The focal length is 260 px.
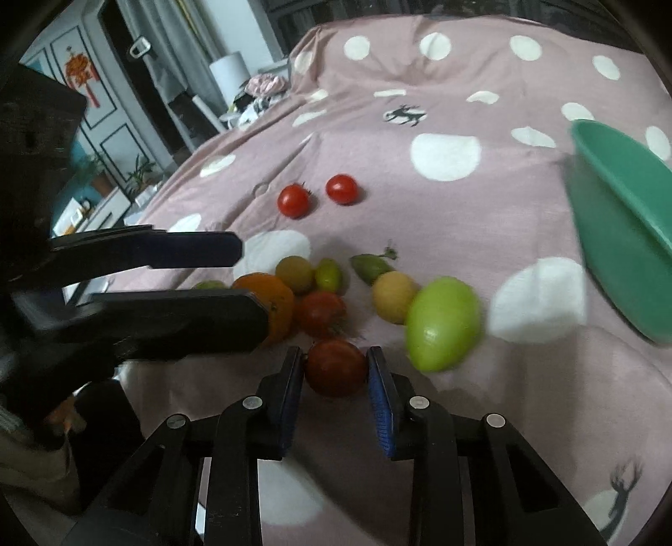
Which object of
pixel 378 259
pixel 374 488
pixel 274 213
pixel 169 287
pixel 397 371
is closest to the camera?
pixel 374 488

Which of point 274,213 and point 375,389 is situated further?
point 274,213

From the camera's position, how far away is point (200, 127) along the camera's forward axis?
1.050 metres

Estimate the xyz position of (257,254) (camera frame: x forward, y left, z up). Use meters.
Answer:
(0.213, 0.065, 0.028)

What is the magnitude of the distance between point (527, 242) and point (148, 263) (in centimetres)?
22.1

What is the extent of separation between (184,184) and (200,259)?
1.240 ft

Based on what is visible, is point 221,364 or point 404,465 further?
point 221,364

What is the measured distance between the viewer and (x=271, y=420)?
0.236 ft

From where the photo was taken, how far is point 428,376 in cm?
11.7

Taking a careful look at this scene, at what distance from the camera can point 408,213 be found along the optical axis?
0.637 feet

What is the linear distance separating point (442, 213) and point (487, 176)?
0.068 m

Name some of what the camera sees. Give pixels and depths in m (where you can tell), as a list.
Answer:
- dark red tomato (336, 370): 0.105 m
- bowl (621, 235)
- white door (96, 105)
- large green fruit (443, 324): 0.106 m

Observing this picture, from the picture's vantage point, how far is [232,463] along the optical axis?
0.050 metres

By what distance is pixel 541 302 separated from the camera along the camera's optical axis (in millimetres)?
106

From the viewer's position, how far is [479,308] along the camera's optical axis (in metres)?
0.111

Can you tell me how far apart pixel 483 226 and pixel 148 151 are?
2616 mm

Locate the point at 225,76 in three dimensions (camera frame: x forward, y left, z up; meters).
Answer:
(0.787, 0.479, 0.937)

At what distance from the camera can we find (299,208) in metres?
0.223
